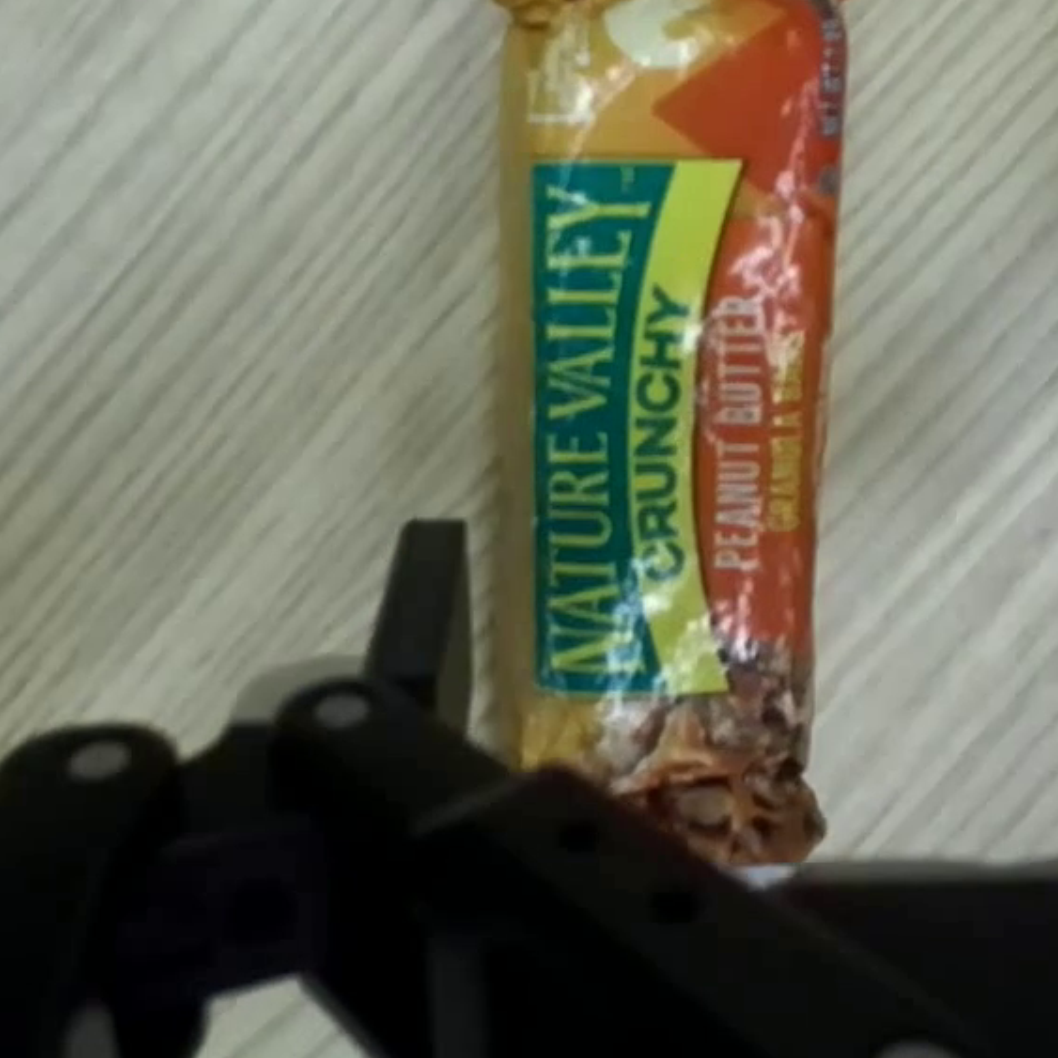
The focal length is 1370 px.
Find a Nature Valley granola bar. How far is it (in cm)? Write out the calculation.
Pixel: (662, 312)
Opposite edges: (500, 369), (823, 390)
Size in pixels = sqrt((823 - 500)^2 + (390 - 369)^2) = 324 px
True size: about 4.0 cm
Depth = focal length * true size / size in pixels = 1370 * 4.0 / 324 = 16.9 cm
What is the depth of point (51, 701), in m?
0.19
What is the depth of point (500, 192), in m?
0.17
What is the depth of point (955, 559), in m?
0.20
